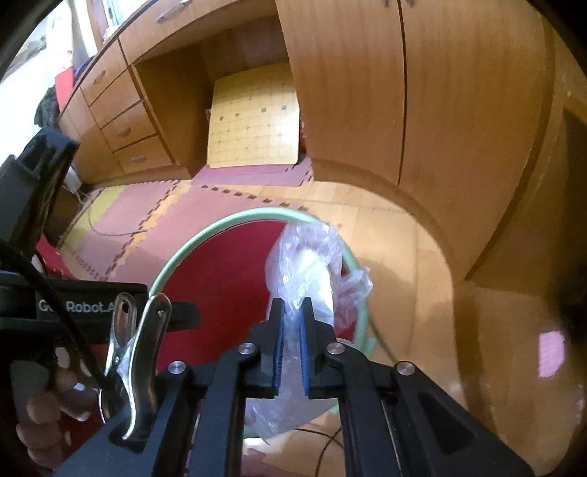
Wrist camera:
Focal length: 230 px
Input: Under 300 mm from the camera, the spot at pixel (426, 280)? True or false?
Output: False.
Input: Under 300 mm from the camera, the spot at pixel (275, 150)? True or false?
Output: False.
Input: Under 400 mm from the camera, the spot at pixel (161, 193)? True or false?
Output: False.
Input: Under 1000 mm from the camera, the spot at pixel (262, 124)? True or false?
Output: True.
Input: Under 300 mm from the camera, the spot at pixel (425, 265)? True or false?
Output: False.
